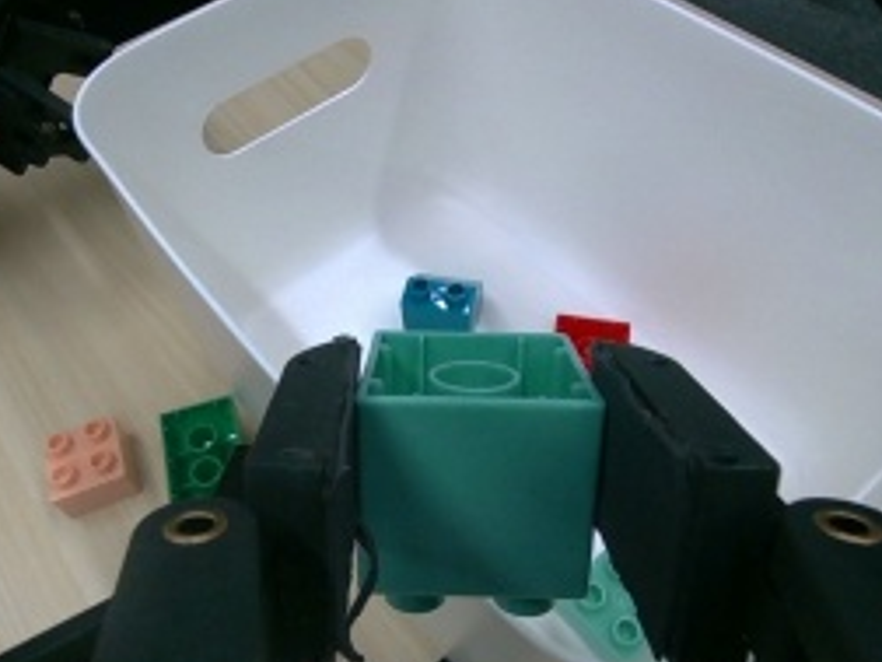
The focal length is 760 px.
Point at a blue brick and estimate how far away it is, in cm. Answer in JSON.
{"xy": [439, 302], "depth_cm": 33.6}
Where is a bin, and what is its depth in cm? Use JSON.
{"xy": [722, 159], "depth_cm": 27.1}
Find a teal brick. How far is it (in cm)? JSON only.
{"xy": [474, 457], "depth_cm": 9.6}
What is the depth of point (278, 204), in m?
0.347
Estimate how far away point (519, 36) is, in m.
0.314
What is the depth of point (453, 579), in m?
0.104
